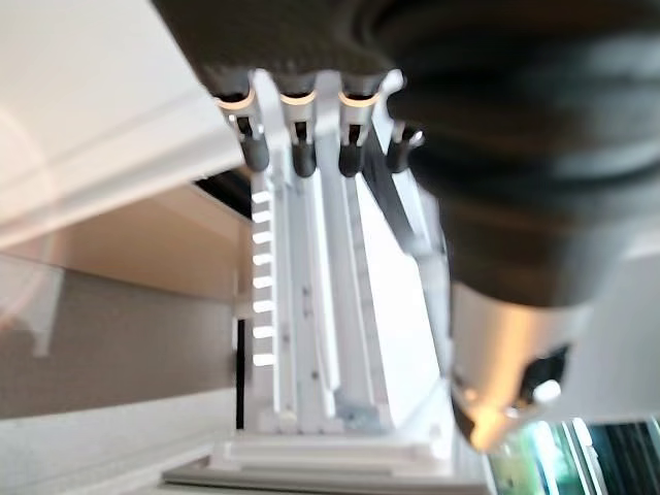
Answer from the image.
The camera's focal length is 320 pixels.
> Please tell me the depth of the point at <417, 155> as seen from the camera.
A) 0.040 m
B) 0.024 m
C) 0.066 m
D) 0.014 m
C
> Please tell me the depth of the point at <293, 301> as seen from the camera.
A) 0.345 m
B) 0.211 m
A
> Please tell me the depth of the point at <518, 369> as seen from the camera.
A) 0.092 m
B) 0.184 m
A
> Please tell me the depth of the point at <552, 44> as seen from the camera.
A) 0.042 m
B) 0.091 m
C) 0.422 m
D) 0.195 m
A
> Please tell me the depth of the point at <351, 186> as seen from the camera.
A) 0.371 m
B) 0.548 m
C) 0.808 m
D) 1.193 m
A
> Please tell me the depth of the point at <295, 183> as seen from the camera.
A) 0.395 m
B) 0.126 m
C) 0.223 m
A
